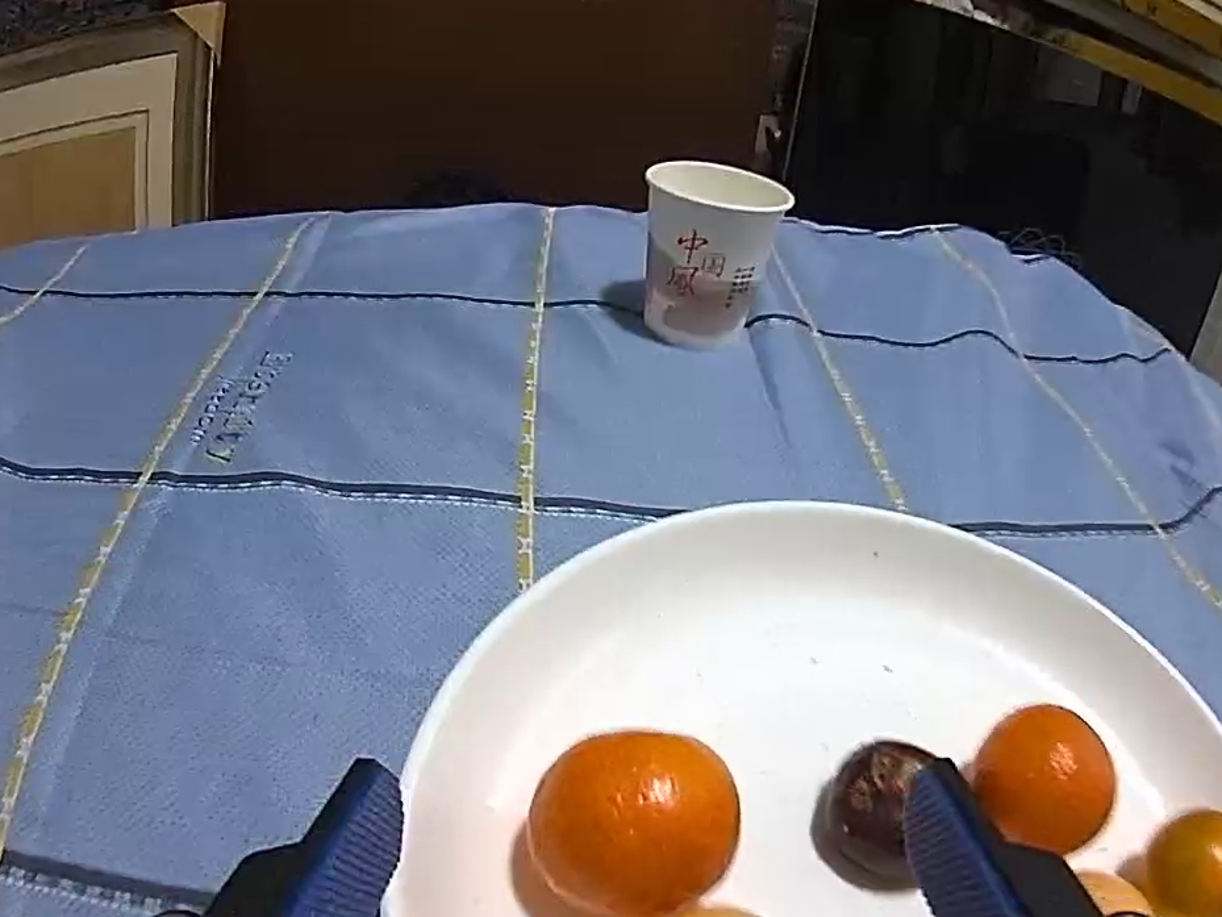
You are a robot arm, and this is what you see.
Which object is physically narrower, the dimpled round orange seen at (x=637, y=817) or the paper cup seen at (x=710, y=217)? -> the dimpled round orange
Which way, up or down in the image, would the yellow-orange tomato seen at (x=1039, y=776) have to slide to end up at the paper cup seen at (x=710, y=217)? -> up
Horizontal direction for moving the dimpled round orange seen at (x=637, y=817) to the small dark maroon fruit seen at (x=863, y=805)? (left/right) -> right
